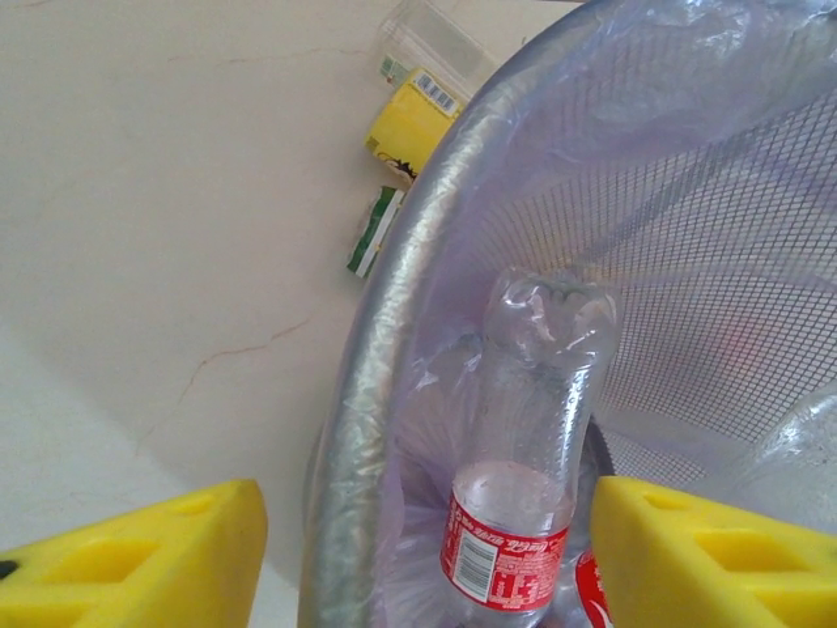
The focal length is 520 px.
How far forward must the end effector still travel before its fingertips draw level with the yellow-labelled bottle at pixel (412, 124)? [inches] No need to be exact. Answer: About 11 inches
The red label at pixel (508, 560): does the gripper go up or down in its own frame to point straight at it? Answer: Down
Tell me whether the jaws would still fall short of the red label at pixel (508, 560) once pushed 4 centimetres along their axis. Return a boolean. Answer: True
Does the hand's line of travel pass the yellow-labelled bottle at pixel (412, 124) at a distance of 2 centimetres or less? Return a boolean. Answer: False
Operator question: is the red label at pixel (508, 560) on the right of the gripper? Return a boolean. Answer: True
